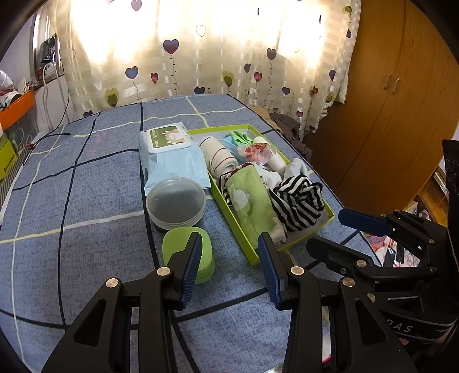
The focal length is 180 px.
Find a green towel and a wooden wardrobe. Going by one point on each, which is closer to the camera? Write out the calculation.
Green towel: at (249, 196), depth ≈ 21.7 cm
Wooden wardrobe: at (376, 145), depth ≈ 65.2 cm
Comparison: 21.7 < 65.2
Closer: green towel
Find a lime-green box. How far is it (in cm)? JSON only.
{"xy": [219, 132], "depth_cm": 37.7}
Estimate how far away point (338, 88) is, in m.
0.712
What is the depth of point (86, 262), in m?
0.170
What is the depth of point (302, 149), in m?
0.785
